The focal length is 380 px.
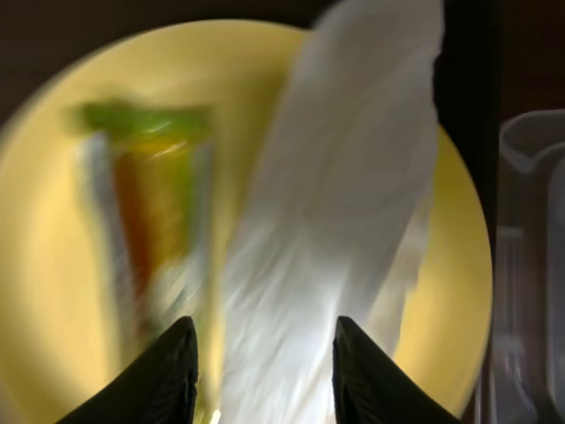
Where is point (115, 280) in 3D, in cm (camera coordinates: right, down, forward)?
(-6.7, 2.8, 15.0)

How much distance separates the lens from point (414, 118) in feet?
0.454

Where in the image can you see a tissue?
(323,212)

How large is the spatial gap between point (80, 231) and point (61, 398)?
0.066 meters

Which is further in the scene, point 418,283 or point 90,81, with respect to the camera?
point 418,283

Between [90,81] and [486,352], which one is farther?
[486,352]

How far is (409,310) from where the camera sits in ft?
0.508

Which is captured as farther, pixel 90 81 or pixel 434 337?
pixel 434 337

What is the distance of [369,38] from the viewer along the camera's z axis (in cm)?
13.6

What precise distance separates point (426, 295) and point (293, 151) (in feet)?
0.255

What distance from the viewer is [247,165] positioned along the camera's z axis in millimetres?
145

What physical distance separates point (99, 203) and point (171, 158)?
3.5 centimetres

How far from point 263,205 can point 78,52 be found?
0.314 feet

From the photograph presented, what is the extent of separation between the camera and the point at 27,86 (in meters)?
0.146

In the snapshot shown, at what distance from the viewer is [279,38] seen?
0.441 feet

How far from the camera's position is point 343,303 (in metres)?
0.141

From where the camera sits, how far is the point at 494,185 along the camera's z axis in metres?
0.155

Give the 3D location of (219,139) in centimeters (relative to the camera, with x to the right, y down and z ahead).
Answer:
(-2.4, -2.8, 14.4)
